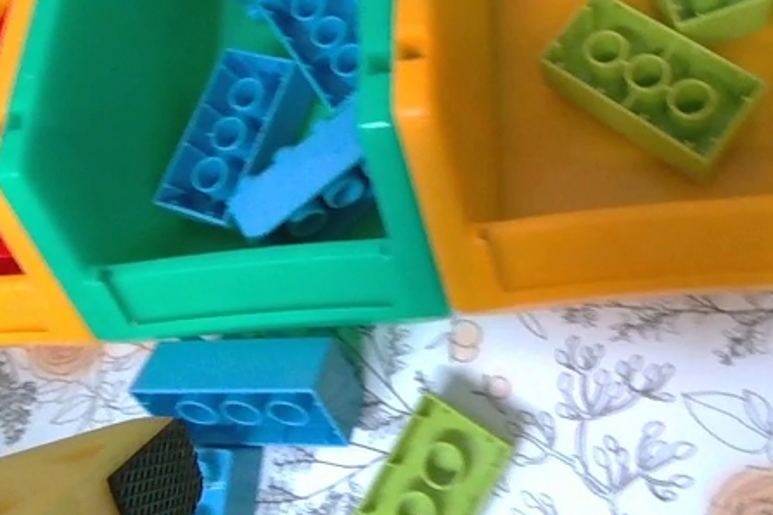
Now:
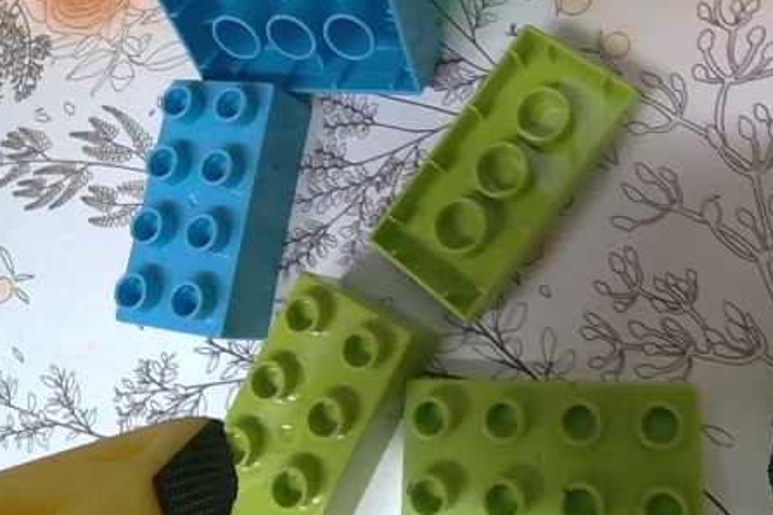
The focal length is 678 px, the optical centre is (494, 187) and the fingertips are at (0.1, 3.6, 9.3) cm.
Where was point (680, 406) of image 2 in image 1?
out of view
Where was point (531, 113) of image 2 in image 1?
[434, 461]
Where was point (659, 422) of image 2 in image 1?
out of view
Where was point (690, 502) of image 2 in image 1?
out of view
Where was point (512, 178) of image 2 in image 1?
out of view
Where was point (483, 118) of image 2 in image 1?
[398, 466]
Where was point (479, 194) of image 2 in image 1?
out of view
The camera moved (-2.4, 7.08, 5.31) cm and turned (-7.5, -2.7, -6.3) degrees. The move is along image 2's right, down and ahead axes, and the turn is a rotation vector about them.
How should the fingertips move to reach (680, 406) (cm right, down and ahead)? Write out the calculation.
In image 1: out of view, so can't triangulate
Depth ≈ 13.5 cm
Right of the camera = (x - centre x) × depth / focal length = (680 - 494) × 13.5 / 678 = 3.7 cm
Down from the camera = (y - centre y) × depth / focal length = (406 - 187) × 13.5 / 678 = 4.4 cm
Offset = (right, down, depth) - fingertips = (3.7, 4.4, 13.5) - (0.1, 3.6, 9.3) = (3.6, 0.8, 4.2) cm
Between the fingers? no
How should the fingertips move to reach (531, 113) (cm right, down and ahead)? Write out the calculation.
In image 1: (434, 461)
Lens distortion: small
Without the rotation = (434, 461) rotated by (7.5, 2.7, 6.3) degrees = (444, 356)
Parallax in y = 356 - 113 = 243 px
Pixels from centre = 356 - 187 = 169 px
Depth = (focal length × move down - pixels from centre × move ahead) / parallax = (678 × 7.08 - 169 × 5.31) / 243 = (4800.24 - 897.39) / 243 = 3902.85 / 243 = 16.1 cm
Right of the camera = (x - centre x) × depth / focal length = (531 - 494) × 16.1 / 678 = 0.9 cm
Down from the camera = (y - centre y) × depth / focal length = (113 - 187) × 16.1 / 678 = -1.8 cm
Offset = (right, down, depth) - fingertips = (0.9, -1.8, 16.1) - (0.1, 3.6, 9.3) = (0.8, -5.4, 6.8) cm
Between the fingers? no
